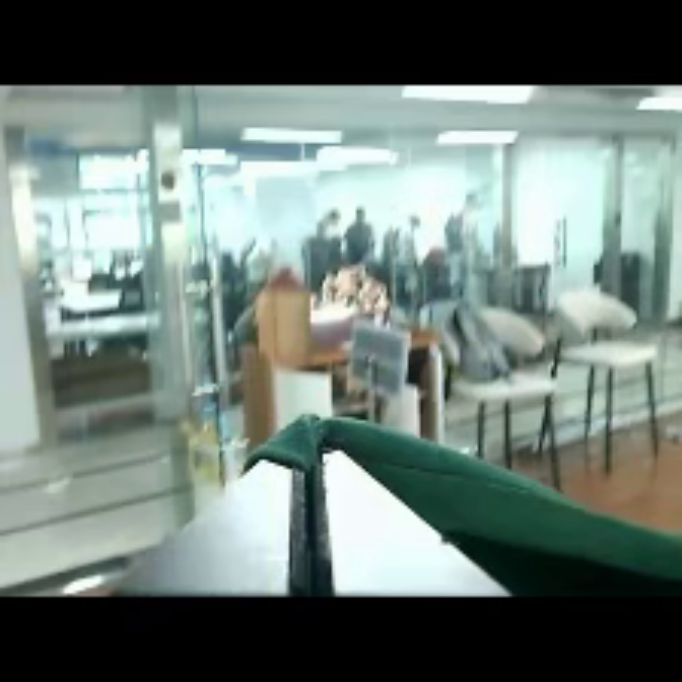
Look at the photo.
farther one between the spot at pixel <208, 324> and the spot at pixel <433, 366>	spot at pixel <208, 324>
